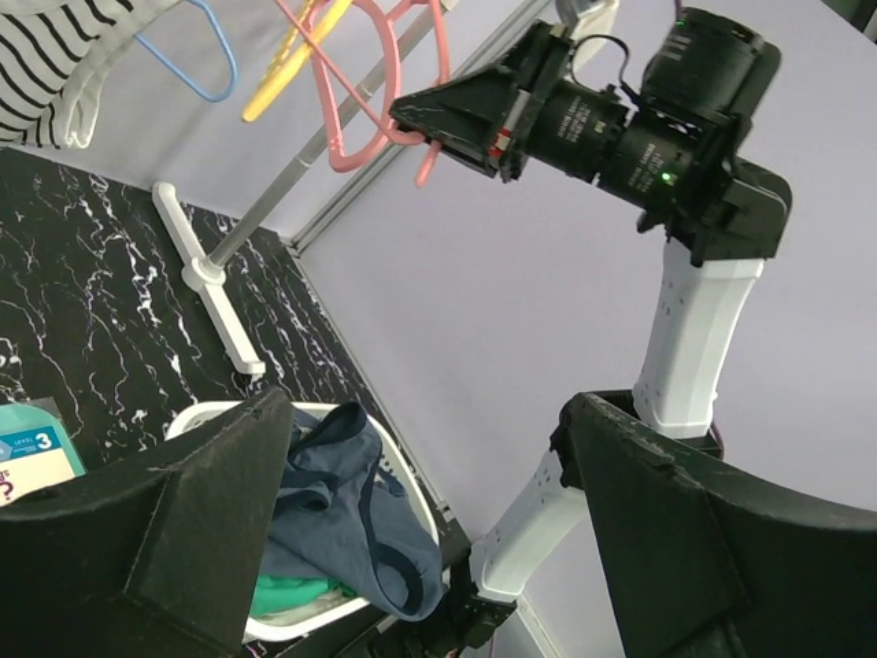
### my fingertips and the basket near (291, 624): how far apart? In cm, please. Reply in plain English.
The gap between the jaw tips and the basket near (291, 624) is about 41.3cm.

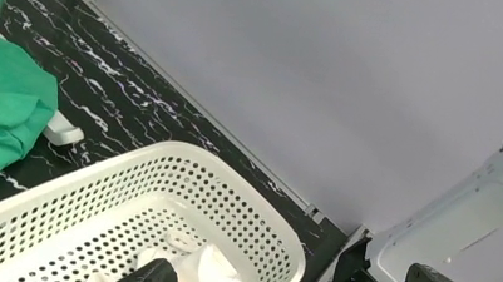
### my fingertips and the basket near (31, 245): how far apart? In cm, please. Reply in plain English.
The gap between the jaw tips and the basket near (31, 245) is about 43.1cm.

